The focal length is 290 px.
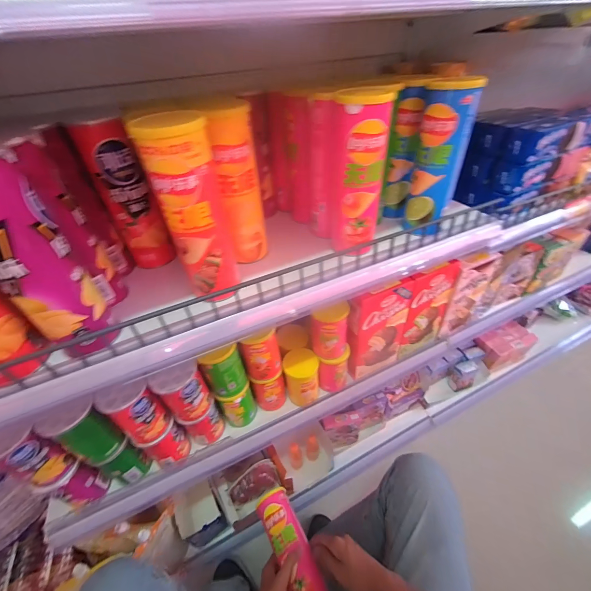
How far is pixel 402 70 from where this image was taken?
1.734 feet

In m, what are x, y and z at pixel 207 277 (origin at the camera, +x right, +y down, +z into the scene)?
(-0.110, -0.023, 0.359)

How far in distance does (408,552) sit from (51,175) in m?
0.776

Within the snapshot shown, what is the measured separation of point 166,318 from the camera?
1.128 feet

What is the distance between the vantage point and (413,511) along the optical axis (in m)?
0.531

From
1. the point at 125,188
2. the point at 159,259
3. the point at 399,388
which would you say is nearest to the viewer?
the point at 125,188

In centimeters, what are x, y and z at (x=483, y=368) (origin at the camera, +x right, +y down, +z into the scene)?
(63.7, 24.8, 96.7)

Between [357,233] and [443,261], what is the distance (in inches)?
8.57

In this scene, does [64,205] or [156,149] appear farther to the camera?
[64,205]

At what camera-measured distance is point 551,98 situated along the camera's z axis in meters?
1.076

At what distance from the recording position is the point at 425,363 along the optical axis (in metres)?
0.911

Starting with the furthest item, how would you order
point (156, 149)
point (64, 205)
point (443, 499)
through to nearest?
1. point (443, 499)
2. point (64, 205)
3. point (156, 149)

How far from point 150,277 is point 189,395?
0.205m

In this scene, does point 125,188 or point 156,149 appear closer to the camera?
point 156,149

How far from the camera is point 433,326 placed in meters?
0.663

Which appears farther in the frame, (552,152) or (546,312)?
(546,312)

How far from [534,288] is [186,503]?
1.125 m

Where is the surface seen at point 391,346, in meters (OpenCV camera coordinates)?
(0.210, 0.111, 0.624)

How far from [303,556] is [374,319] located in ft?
1.506

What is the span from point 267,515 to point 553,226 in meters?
0.864

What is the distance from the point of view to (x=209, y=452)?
550mm

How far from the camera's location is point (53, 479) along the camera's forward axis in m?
0.430

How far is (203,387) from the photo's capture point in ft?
1.553
